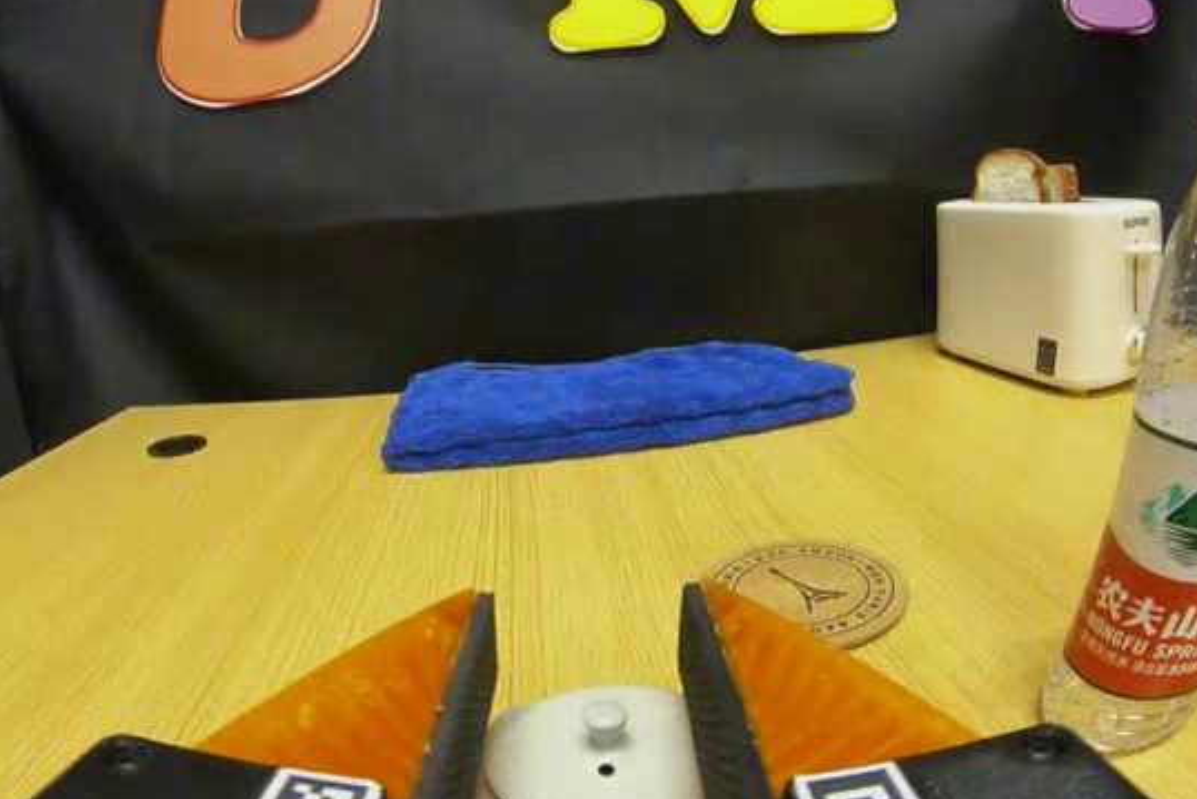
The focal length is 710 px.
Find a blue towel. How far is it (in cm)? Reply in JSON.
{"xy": [704, 390], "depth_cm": 50.0}
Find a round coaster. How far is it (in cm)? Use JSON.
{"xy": [824, 586], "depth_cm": 27.7}
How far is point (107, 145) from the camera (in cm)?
63.2
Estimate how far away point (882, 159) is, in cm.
62.0
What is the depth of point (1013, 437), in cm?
40.6
